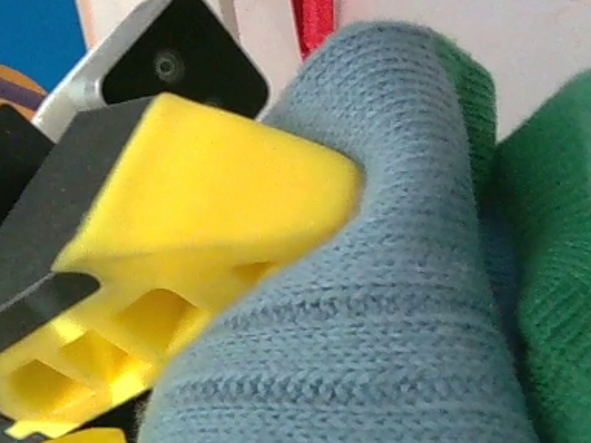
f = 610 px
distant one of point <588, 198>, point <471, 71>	point <471, 71>
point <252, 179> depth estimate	3.1 in
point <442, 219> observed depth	2.6 in
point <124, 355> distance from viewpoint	3.5 in
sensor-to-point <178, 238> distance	2.9 in
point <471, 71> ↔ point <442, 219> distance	1.2 in
